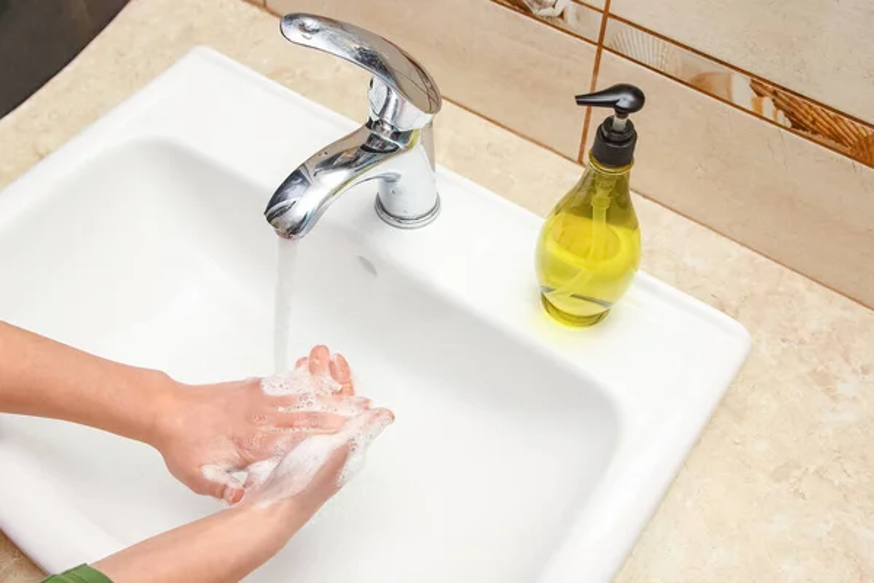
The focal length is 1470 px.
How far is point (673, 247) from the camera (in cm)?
111.3
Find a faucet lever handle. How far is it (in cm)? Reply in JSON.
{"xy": [366, 56], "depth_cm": 96.9}
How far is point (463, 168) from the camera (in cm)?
116.6
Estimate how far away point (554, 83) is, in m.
1.119
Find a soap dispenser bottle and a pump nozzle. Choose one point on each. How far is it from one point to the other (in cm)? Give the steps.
Soap dispenser bottle: pixel (595, 222), depth ≈ 99.5 cm
Pump nozzle: pixel (616, 124), depth ≈ 93.2 cm
Gap in the image plane ≈ 5.9 cm
Depth gap = 99.5 - 93.2 = 6.3 cm
Total distance = √(gap in the image plane² + depth gap²) = √(5.9² + 6.3²) = 8.6 cm
